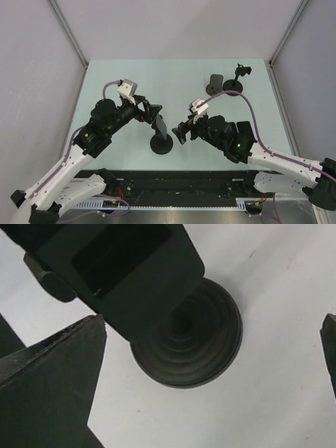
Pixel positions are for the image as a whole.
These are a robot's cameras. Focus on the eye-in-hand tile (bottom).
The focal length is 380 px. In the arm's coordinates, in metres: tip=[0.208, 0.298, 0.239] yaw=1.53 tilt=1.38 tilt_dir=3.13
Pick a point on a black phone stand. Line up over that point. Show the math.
Black phone stand: pixel (194, 348)
Spot straight below the gripper: (252, 412)
Error right in the picture ≈ -0.053 m
Error up in the picture ≈ 0.058 m
Picture right, in the arm's axes = (cos(yaw), sin(yaw)) = (cos(1.53), sin(1.53)) = (0.041, 0.999)
Picture up, in the arm's axes = (-sin(yaw), cos(yaw)) = (-0.999, 0.041)
Move = error right × picture right + error up × picture up = -0.053 × (0.041, 0.999) + 0.058 × (-0.999, 0.041) = (-0.060, -0.051) m
New position = tip + move = (0.208, 0.298) + (-0.060, -0.051) = (0.148, 0.247) m
Distance to move = √((-0.060)² + (-0.051)²) = 0.079 m
Lined up to begin with (within 0.02 m)? 0.079 ≥ 0.02, so no
